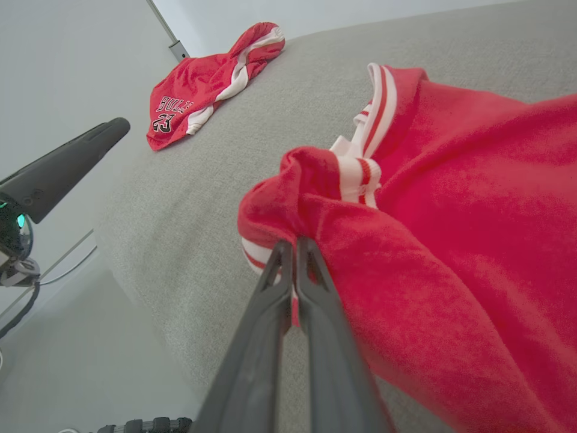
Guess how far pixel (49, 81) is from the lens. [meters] Around 0.866 m.
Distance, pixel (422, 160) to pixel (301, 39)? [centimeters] Roughly 41.9 cm in a straight line.
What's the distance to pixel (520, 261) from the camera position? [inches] 4.9 in.
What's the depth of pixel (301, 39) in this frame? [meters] The depth is 0.491 m.
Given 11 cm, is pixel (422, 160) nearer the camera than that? no
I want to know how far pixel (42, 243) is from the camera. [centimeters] That's 95.9 cm.
